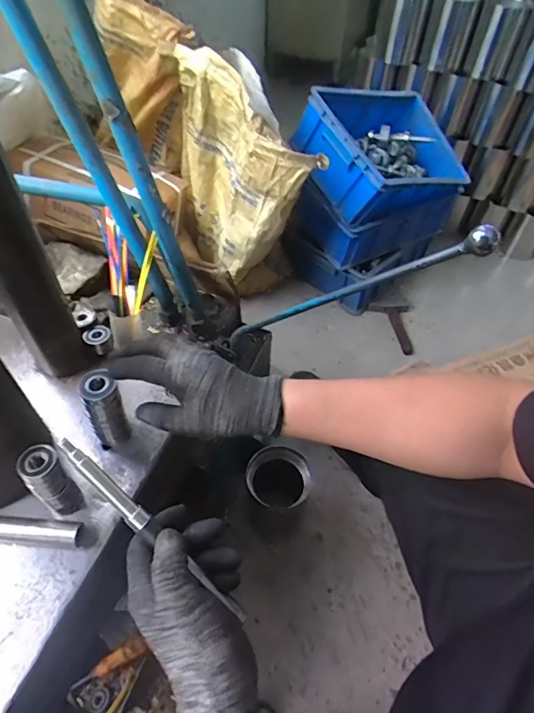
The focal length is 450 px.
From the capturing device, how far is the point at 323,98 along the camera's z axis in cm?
105.9

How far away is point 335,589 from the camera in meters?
0.858

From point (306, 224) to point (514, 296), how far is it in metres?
0.952

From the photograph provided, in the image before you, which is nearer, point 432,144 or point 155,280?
point 155,280

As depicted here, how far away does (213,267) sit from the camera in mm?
752

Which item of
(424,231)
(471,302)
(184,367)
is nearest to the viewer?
(184,367)

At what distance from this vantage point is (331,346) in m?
1.245

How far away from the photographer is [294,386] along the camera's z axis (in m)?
0.467

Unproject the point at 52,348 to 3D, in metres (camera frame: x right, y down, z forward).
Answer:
(-0.268, -0.010, 0.560)

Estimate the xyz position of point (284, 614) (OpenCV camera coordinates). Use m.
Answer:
(0.033, 0.474, 0.823)

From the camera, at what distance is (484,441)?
0.430m

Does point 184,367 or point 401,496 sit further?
point 401,496

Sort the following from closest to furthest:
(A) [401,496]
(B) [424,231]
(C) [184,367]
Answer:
(C) [184,367] → (A) [401,496] → (B) [424,231]

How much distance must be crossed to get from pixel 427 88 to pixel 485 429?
1.367 meters

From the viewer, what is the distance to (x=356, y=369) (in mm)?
1222

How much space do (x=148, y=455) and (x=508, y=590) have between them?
1.351 feet

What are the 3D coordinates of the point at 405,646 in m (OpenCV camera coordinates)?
(0.246, 0.513, 0.795)

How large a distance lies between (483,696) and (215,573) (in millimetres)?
227

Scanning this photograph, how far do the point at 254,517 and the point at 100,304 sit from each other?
0.507 metres

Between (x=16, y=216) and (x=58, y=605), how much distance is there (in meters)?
0.375

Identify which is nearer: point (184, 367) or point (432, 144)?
point (184, 367)

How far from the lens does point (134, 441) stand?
1.782 feet

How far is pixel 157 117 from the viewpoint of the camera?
3.756 ft
